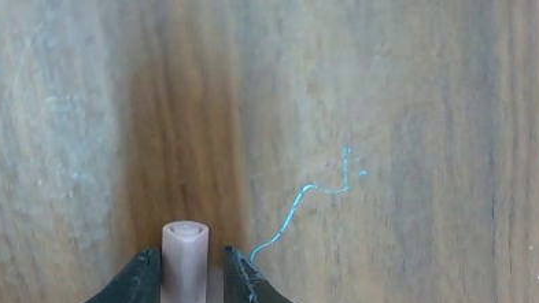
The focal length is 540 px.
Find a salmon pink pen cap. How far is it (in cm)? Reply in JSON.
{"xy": [185, 237], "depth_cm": 14.3}
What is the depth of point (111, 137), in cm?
14.1
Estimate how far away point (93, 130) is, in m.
0.140
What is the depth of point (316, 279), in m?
0.157
